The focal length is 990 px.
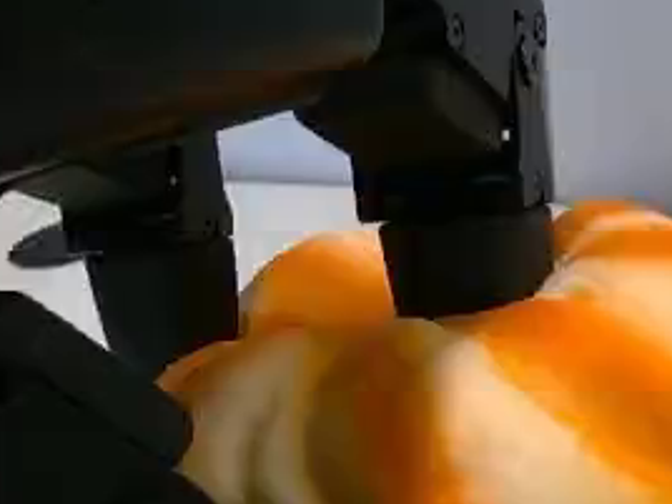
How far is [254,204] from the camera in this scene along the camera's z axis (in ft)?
1.74

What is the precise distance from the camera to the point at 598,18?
42.5 cm

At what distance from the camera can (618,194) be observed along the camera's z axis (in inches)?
18.28

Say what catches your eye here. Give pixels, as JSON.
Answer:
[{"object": "bread", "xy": [507, 462]}]

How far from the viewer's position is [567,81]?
1.467 ft

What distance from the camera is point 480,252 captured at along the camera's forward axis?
138 millimetres

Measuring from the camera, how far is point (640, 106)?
1.431 ft
